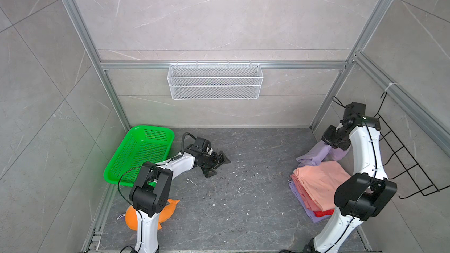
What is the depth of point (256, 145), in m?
1.146
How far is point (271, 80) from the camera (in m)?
1.014
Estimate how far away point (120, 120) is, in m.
1.172
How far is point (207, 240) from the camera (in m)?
0.816
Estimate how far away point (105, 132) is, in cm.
101.5
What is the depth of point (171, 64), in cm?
91.3
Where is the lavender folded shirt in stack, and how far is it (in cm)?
(315, 219), 85.8 cm
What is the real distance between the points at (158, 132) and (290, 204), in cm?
78.6
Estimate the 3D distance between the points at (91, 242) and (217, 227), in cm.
54.4
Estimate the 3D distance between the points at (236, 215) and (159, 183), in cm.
47.8
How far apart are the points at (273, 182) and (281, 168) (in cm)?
10.4
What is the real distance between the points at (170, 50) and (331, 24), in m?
0.702
